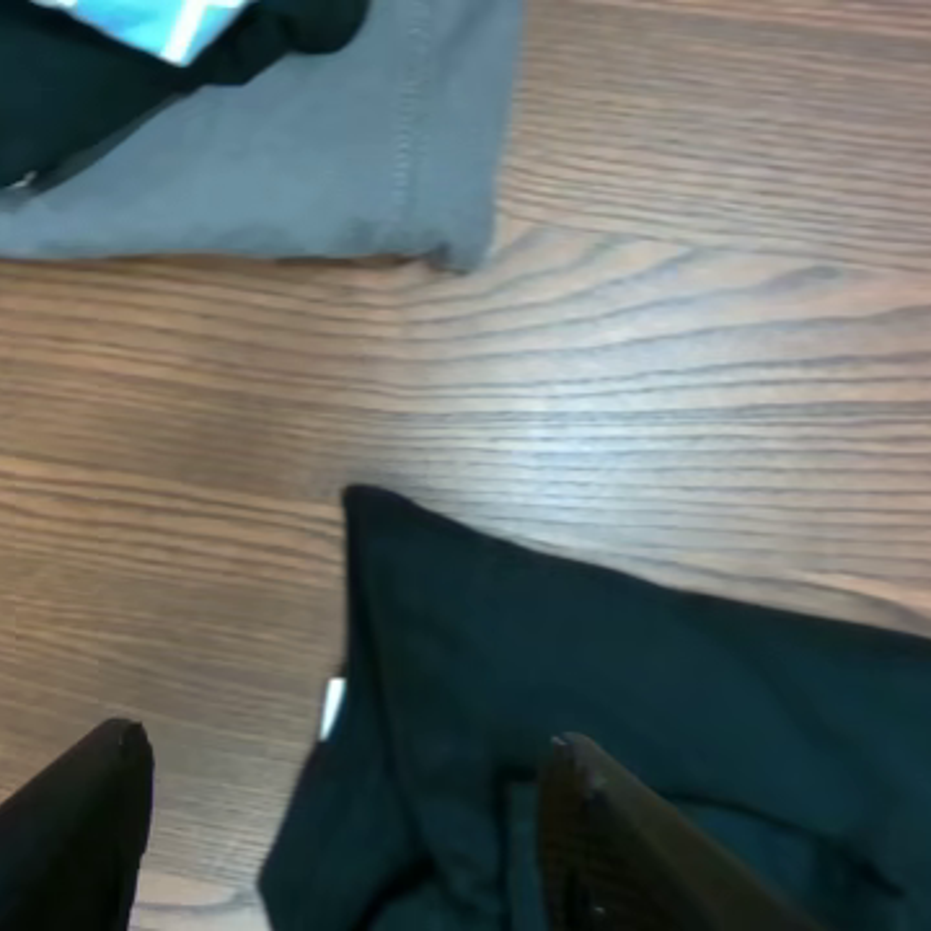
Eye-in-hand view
Up-down offset from the TCP line to the cloth at (929, 779), per the wrist camera? Answer in centimetres. Down: 17.3 centimetres
Would the gripper have to move left or right to meet the cloth at (929, 779)? Right
Along the approach axis only, how far from the fingertips to the cloth at (929, 779)? Answer in centimetres. About 16.1 centimetres
